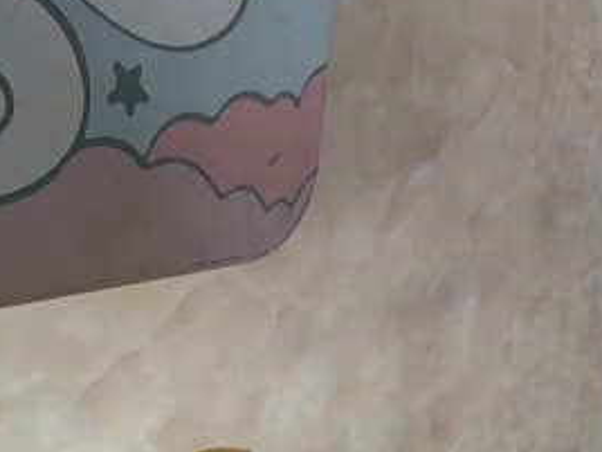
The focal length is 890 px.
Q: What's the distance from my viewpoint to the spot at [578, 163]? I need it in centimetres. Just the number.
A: 44.9
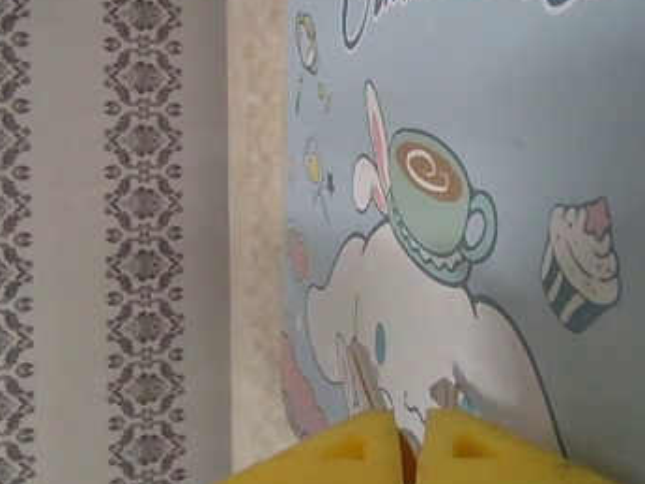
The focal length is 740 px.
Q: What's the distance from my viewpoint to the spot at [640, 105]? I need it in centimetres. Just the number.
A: 7.4
